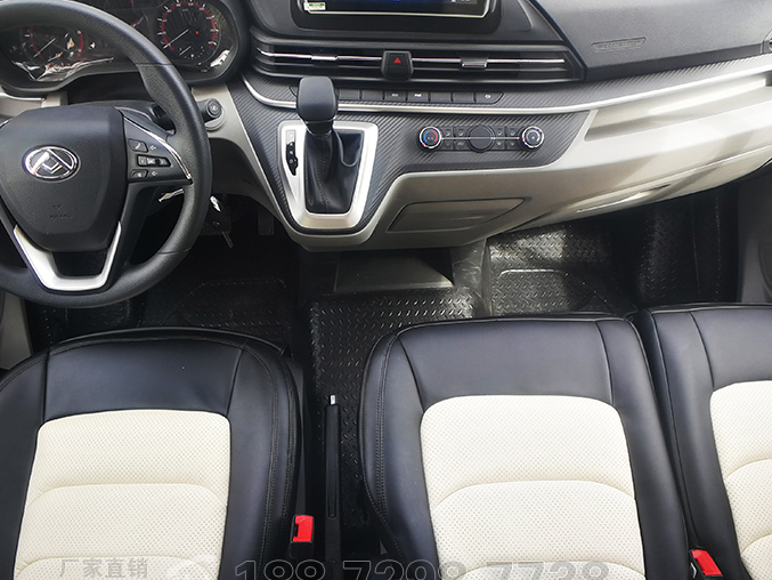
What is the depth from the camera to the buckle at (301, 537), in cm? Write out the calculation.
Opposite edges: (301, 514), (300, 561)
Real span across the line of sight ≈ 6.8 cm
Span in pixels = √((301 - 300)² + (561 - 514)²) = 47 px
Focal length ≈ 800 px
Distance = focal length · real span / span in pixels = 800 · 6.8 / 47 = 115.7 cm
